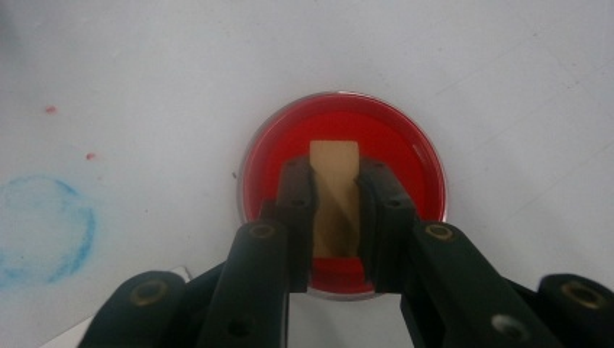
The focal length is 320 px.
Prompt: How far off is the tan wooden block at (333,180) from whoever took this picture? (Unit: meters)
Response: 0.087 m.

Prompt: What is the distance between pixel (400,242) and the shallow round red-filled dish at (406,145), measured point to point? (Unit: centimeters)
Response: 6.1 cm.

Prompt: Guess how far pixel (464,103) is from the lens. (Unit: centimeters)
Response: 14.5 cm.

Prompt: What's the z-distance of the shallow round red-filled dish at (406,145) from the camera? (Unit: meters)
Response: 0.125 m.

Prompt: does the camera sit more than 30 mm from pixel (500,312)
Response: Yes.

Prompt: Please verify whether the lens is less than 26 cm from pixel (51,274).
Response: Yes.

